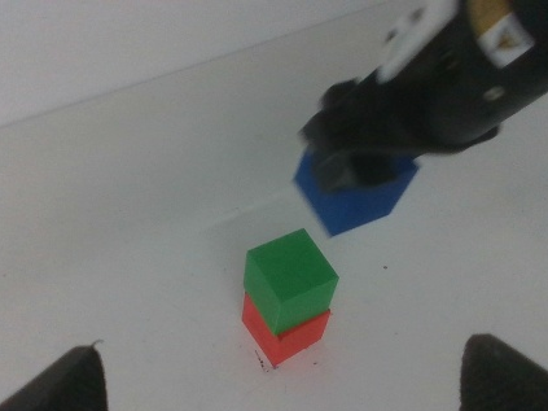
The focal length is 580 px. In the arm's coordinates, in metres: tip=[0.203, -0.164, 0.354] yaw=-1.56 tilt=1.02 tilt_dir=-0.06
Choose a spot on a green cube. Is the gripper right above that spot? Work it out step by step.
Green cube: pixel (292, 279)
Where the gripper would land: below the image
Offset right in the image ≈ 0.038 m
Offset up in the image ≈ 0.174 m
Image right, in the arm's axes = (cos(yaw), sin(yaw)) = (cos(-1.56), sin(-1.56)) = (0.011, -1.000)
Image up, in the arm's axes = (-sin(yaw), cos(yaw)) = (1.000, 0.011)
Move = offset right × image right + offset up × image up = 0.038 × (0.011, -1.000) + 0.174 × (1.000, 0.011) = (0.174, -0.036) m
Target = tip + move = (0.203, -0.164) + (0.174, -0.036) = (0.377, -0.200) m
Length of the move = √(0.174² + (-0.036)²) = 0.178 m
Lined up (within 0.02 m)? 0.178 ≥ 0.02, so no
